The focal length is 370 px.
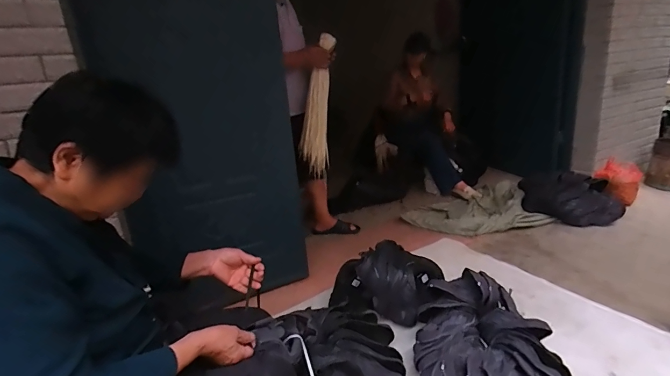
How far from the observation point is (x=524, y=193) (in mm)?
2414

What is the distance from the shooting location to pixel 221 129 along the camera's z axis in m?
1.490

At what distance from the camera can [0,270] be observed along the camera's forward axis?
0.476 m

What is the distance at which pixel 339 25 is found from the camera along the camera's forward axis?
191.1 centimetres

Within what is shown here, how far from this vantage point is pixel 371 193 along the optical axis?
269.3cm

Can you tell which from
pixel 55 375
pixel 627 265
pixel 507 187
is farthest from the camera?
pixel 507 187

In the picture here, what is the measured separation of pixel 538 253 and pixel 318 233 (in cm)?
120.8

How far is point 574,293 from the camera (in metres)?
1.504

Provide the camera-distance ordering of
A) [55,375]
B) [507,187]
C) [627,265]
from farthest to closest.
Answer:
[507,187] > [627,265] > [55,375]

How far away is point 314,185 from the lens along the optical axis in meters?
2.086

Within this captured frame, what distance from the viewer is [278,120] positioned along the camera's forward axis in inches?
63.33

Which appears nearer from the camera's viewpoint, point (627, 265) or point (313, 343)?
point (313, 343)

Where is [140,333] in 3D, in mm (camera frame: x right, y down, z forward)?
(-366, 275, 699)

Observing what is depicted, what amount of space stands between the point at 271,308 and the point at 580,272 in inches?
54.78

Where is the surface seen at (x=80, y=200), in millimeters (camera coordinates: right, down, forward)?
(-404, 19, 591)

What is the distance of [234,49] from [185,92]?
0.253 m

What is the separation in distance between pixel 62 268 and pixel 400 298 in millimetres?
993

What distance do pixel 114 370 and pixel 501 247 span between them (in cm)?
181.3

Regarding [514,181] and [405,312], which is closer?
[405,312]

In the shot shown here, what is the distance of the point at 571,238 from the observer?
2005mm

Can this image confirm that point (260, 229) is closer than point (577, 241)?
Yes

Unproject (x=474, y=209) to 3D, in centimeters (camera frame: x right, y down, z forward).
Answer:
(84.5, 12.9, 225.6)

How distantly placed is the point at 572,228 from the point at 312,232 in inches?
59.41
